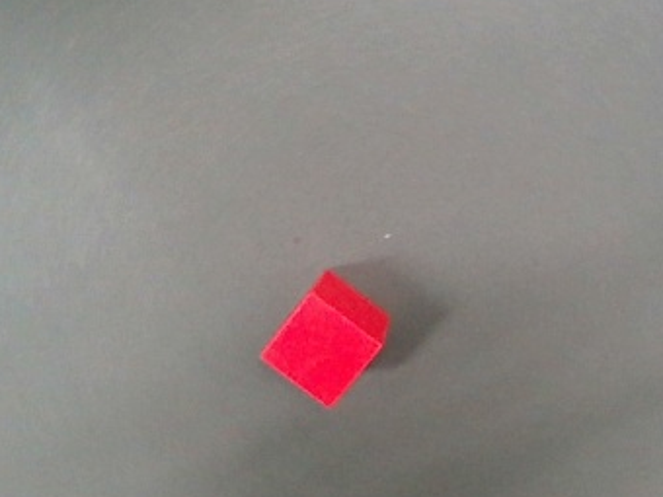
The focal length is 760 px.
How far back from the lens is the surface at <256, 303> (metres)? 0.333 m
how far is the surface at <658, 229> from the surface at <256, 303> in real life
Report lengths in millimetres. 173 mm
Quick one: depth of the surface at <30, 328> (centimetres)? 35.3 cm
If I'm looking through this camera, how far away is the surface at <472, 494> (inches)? 13.2 in
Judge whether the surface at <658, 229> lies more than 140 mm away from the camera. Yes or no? yes
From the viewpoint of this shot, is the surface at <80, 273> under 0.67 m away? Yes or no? yes
